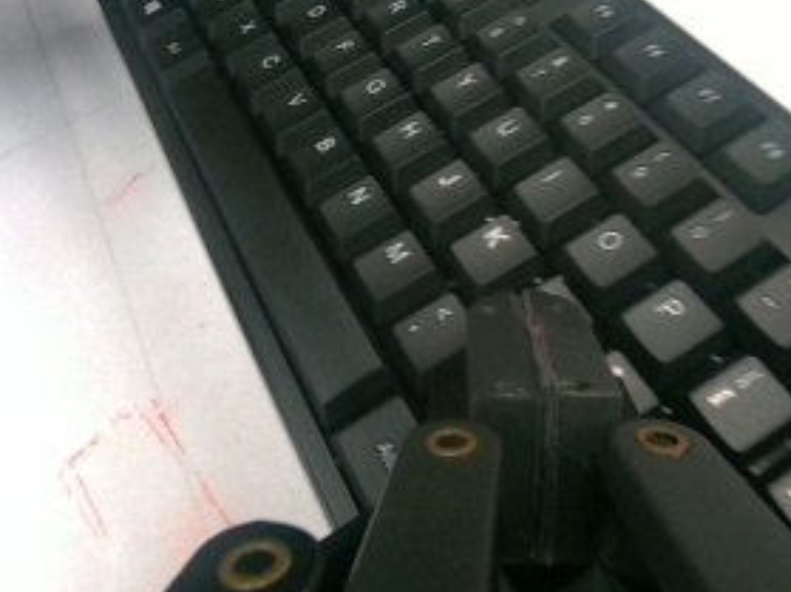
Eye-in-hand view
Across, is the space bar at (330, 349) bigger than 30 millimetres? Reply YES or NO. NO
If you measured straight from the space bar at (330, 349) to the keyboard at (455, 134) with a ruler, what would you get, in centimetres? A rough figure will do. 6 centimetres
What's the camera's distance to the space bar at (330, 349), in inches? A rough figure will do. 5 inches
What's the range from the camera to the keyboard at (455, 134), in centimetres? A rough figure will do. 15 centimetres
